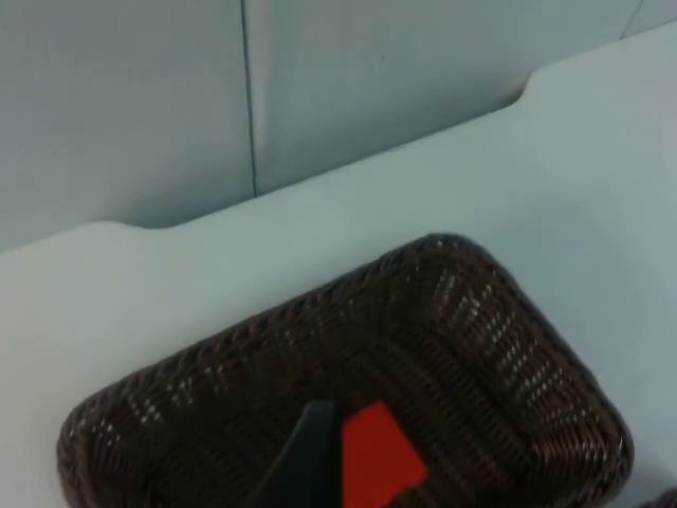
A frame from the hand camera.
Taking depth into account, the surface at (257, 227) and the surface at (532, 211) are 0.227 metres apart.
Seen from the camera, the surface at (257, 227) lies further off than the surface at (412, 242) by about 0.074 metres.
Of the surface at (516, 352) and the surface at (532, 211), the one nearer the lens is the surface at (516, 352).
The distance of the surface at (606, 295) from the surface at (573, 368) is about 0.131 metres.
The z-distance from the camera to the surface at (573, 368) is 0.399 metres.
